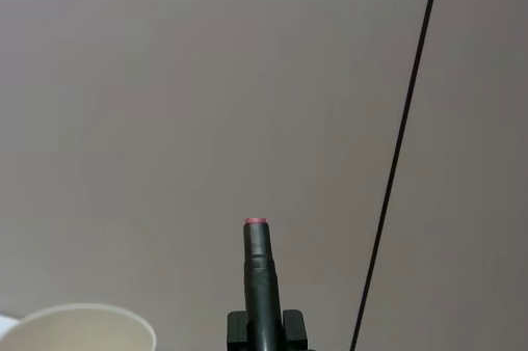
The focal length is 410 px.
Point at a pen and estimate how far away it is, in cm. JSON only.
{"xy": [260, 285], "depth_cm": 15.6}
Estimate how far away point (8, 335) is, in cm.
24.3
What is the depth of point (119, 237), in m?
0.402
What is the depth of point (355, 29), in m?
0.308
